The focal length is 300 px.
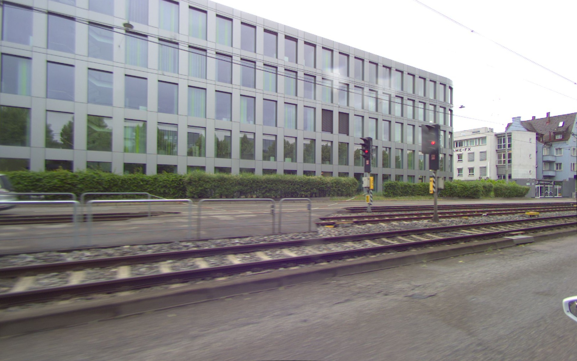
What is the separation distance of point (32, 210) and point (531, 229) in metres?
18.6

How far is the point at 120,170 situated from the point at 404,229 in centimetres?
2303

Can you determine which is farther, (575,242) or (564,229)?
(564,229)

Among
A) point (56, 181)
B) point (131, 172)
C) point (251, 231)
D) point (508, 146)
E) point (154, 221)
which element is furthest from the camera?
point (508, 146)

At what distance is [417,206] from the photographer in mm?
18624

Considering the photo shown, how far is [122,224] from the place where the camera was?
8102 mm

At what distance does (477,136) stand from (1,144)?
2902 inches

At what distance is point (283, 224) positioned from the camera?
8558mm

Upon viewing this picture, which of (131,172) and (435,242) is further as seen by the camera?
(131,172)

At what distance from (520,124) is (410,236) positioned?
75989mm

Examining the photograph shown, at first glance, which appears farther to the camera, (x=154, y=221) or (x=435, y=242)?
(x=154, y=221)

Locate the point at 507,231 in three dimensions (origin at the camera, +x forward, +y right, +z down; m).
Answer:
(8.91, 6.53, 1.41)

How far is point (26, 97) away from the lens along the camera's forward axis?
69.6 ft

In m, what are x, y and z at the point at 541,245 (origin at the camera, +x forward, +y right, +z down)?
(7.31, 6.20, 1.49)

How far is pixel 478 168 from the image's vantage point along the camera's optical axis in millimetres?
62297

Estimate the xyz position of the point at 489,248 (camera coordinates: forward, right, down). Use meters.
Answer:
(6.85, 4.61, 1.46)

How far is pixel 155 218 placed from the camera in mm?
9696

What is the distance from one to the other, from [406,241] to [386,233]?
5.41 ft

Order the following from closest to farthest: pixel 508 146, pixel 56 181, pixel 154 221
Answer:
pixel 154 221, pixel 56 181, pixel 508 146

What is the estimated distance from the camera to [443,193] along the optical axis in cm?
3523

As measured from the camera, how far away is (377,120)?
3911 cm

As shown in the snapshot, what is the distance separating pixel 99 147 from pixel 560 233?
91.0 ft

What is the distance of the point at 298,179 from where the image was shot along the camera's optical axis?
24593 mm
